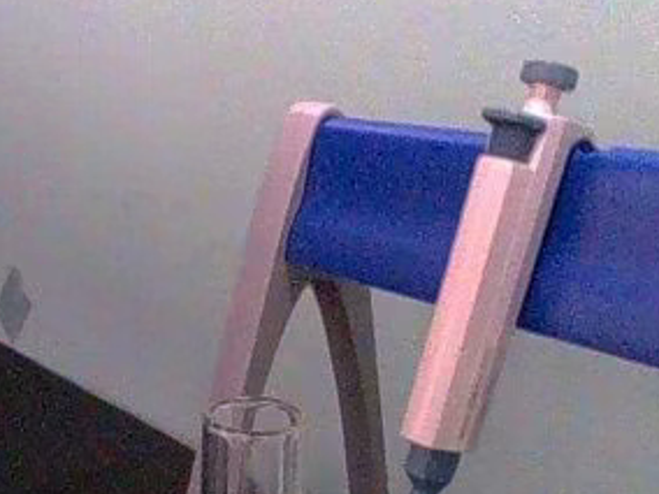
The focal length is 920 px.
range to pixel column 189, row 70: 63.9cm
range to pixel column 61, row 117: 76.1cm
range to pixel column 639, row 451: 44.4cm
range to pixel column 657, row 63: 42.2cm
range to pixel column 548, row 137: 31.5cm
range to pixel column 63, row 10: 73.7cm
